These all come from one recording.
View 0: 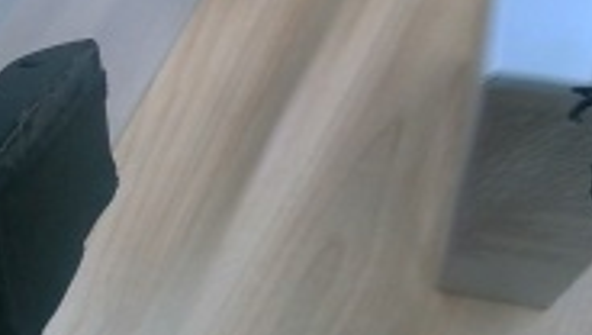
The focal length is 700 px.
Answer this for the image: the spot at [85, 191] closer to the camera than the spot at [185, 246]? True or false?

true

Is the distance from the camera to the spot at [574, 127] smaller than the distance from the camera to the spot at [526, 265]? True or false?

true

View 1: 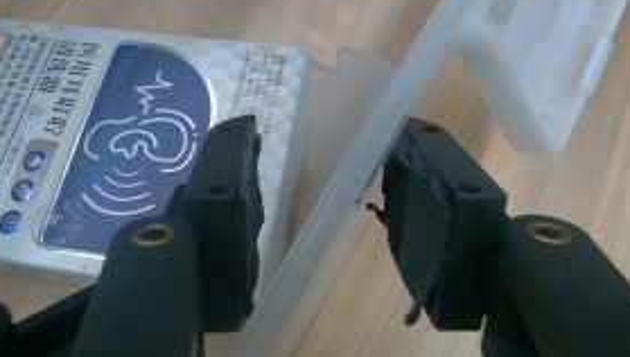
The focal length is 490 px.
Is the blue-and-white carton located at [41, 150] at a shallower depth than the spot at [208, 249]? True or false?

false

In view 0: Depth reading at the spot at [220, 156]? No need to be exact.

25 cm

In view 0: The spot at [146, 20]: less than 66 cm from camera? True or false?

true

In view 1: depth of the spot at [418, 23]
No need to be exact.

22 cm

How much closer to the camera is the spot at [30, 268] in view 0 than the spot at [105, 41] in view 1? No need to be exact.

9 cm

